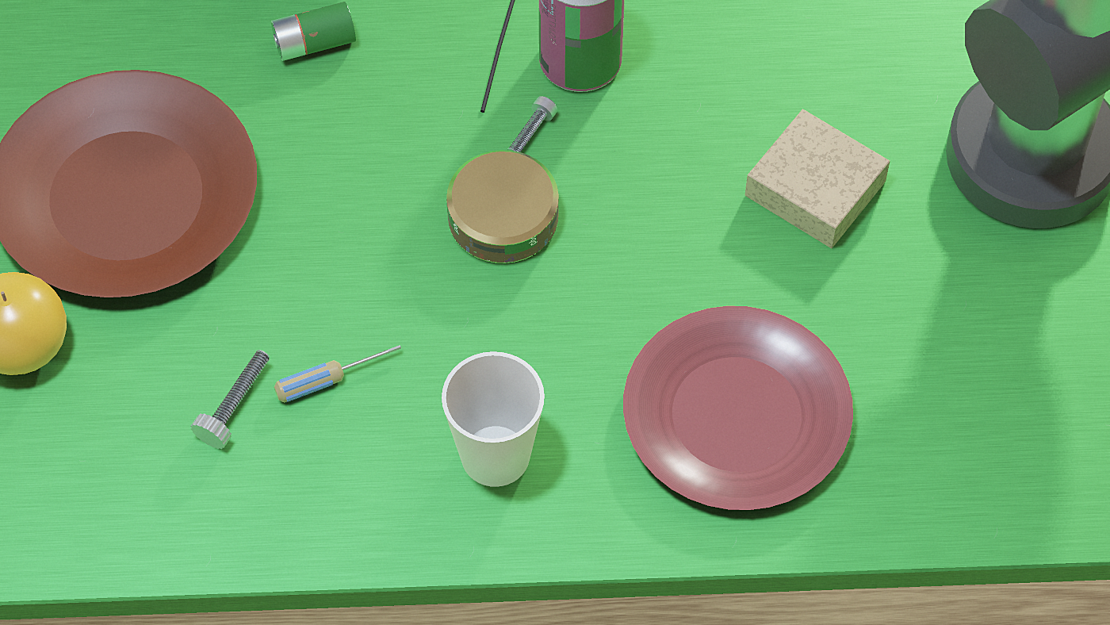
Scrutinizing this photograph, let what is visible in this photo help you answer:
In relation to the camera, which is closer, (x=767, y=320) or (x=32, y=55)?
(x=767, y=320)

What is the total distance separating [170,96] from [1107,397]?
2.477 ft

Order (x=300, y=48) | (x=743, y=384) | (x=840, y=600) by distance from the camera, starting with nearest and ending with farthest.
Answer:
(x=743, y=384) → (x=300, y=48) → (x=840, y=600)

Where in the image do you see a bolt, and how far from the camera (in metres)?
[539, 115], 2.003 metres

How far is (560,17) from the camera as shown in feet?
6.390

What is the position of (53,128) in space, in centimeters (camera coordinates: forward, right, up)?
(199.6, -39.0, 14.4)

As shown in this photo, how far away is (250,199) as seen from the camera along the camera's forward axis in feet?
6.403

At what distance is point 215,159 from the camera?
1.987 meters

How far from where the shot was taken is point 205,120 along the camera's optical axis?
6.553ft

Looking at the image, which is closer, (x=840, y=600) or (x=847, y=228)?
(x=847, y=228)

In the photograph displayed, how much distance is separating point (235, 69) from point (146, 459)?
1.144ft

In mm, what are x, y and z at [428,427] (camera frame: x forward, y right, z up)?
(1883, -93, -84)

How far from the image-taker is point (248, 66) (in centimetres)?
204.2

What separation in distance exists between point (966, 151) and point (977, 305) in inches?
4.78

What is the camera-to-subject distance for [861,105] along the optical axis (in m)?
2.025

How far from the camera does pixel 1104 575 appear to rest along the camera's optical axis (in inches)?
72.71

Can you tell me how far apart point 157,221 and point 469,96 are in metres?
0.266

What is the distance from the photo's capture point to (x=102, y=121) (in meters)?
2.006

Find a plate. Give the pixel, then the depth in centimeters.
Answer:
(737,408), 188.7 centimeters
